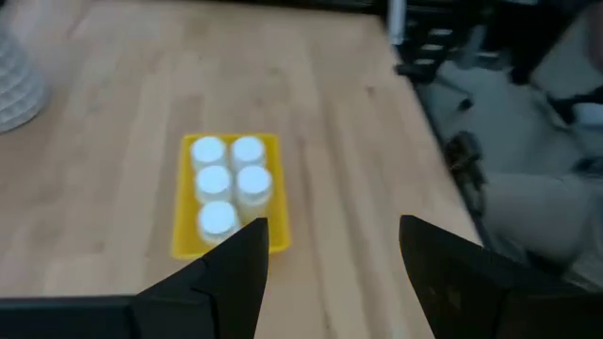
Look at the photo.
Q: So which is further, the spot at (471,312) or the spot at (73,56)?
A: spot at (73,56)
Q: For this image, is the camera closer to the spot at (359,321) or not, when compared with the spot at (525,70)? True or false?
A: true
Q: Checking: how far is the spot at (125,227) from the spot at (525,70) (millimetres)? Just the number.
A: 1667
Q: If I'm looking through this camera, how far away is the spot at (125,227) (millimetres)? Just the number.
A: 349
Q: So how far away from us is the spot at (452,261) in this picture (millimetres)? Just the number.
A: 73
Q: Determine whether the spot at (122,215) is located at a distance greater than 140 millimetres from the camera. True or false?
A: true
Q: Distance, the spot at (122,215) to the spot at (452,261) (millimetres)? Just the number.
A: 379
